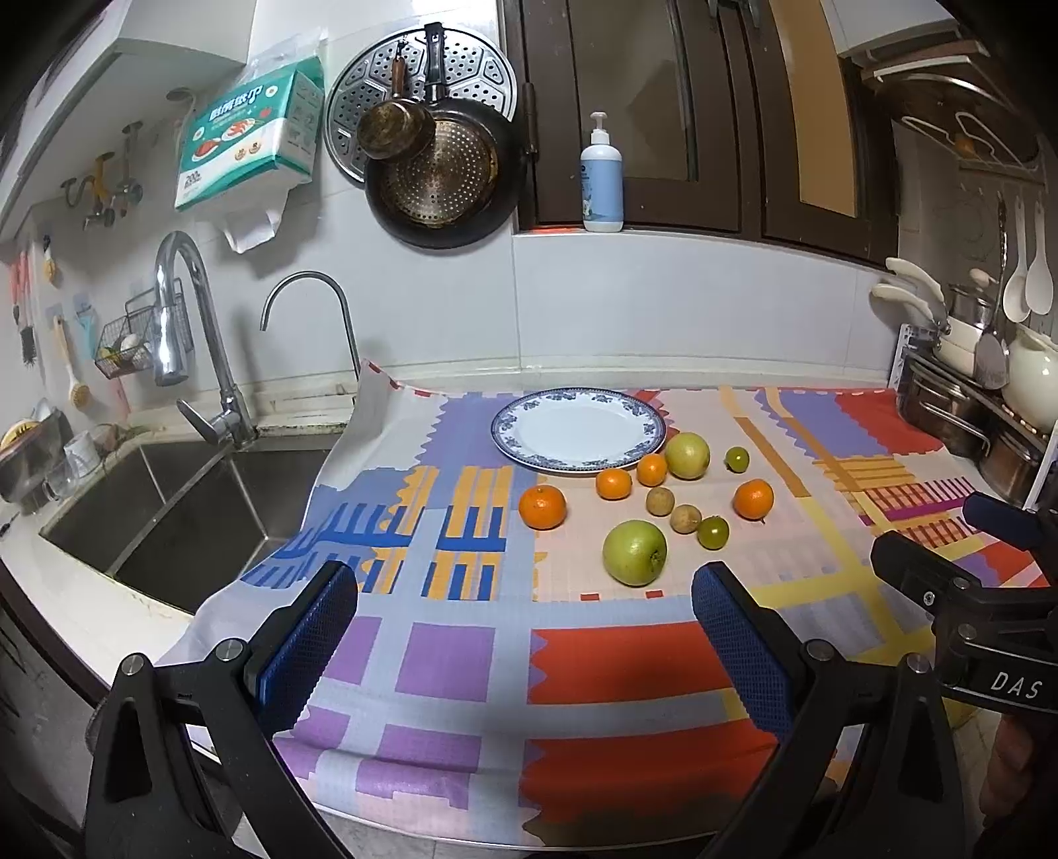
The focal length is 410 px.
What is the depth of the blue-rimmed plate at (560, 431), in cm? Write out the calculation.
Real size ≈ 21.6 cm
Edge pixels: (491, 430), (664, 430)
Apparent size = 664 − 491 = 173 px
Distance = focal length × real size / apparent size = 410 × 21.6 / 173 = 51.2 cm
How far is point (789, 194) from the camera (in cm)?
47.7
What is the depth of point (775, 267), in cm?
49.4
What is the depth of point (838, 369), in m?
0.561
